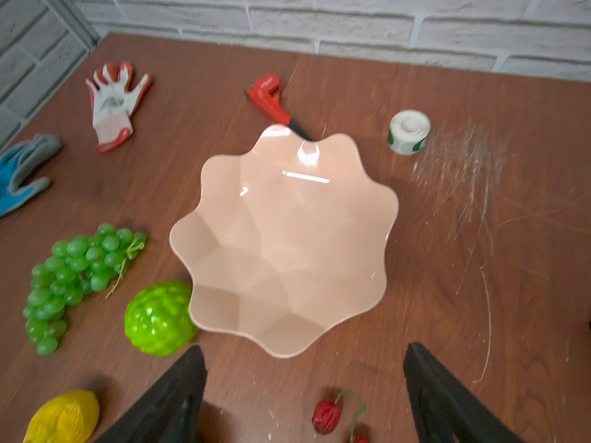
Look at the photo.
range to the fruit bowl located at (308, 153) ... 33.5 cm
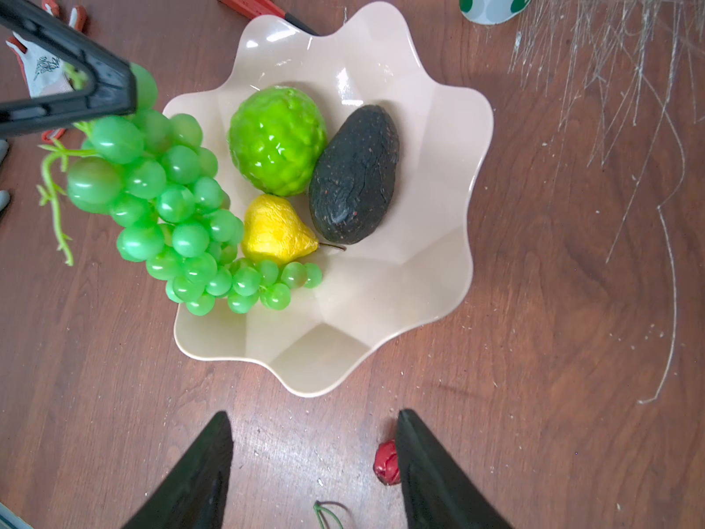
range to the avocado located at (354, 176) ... 19.1 cm
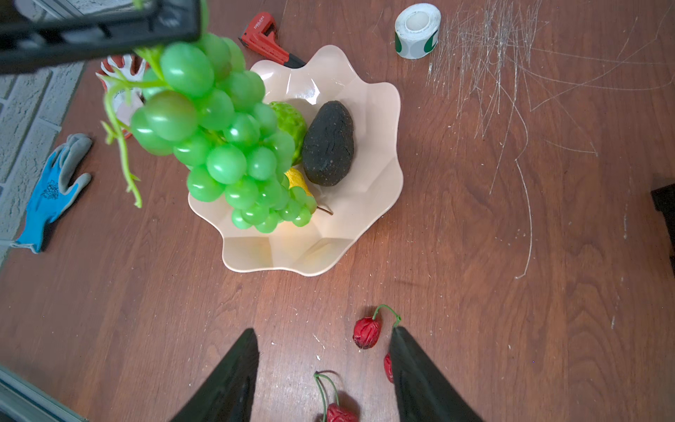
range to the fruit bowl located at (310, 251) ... 25.6 cm
